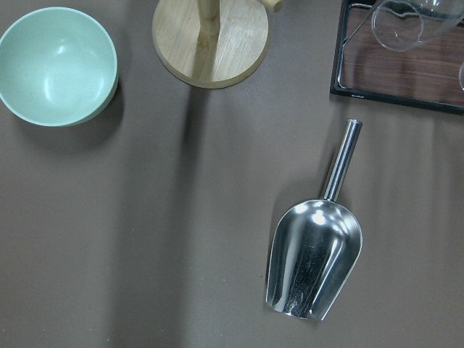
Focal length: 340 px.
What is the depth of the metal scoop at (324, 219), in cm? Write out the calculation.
Physical size ≈ 8.2 cm
Opposite edges: (297, 204), (361, 240)
Size in pixels = √((361 - 297)² + (240 - 204)²) = 73 px
Distance = focal length · physical size / size in pixels = 340 · 8.2 / 73 = 38.2 cm
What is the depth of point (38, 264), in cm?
39.9
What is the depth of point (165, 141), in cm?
41.6
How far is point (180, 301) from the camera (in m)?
0.40
